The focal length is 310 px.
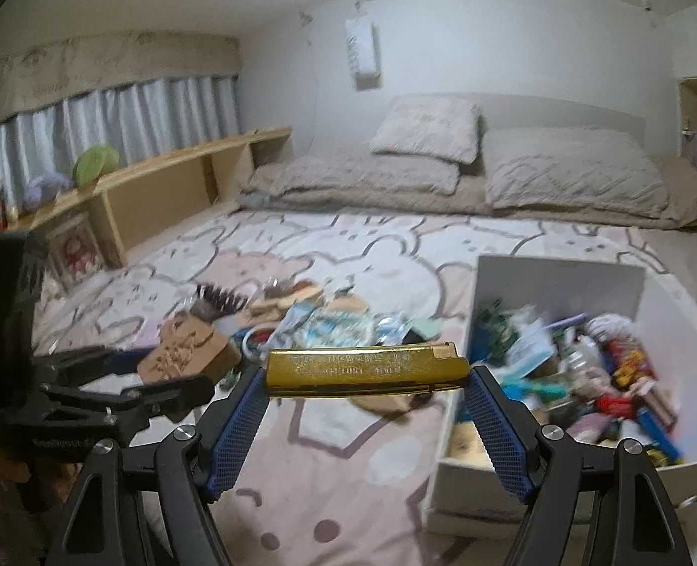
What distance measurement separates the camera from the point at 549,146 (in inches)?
32.09

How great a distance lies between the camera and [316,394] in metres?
0.112

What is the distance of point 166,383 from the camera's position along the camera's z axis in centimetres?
13.7

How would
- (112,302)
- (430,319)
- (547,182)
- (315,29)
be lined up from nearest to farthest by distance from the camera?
(430,319) < (112,302) < (547,182) < (315,29)

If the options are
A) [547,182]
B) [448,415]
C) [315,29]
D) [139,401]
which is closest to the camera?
[139,401]

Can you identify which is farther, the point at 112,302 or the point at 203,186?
the point at 203,186

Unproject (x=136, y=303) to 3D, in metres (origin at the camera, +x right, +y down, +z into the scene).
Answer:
(-0.515, 0.047, 0.619)

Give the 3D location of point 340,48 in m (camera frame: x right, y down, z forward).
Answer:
(-0.056, -1.108, 1.158)

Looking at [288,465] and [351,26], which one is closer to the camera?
[288,465]

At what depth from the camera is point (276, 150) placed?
1.532 m

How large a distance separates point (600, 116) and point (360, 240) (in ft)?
3.919

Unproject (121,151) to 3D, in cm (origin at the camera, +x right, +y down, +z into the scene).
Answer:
(-94.7, -54.2, 93.3)

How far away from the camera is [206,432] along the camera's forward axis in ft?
0.245

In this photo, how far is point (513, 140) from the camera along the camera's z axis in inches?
36.05

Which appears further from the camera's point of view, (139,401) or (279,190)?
(279,190)

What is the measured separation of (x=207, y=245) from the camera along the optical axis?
0.904 metres

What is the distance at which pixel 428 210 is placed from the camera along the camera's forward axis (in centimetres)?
92.9

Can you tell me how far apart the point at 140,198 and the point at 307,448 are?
1.175 meters

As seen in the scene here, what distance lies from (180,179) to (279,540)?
1.382 metres

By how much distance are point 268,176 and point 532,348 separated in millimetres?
1156

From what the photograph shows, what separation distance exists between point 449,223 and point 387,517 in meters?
0.760

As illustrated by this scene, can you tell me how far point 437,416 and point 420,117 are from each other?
1065 mm

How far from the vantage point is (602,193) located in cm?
68.3
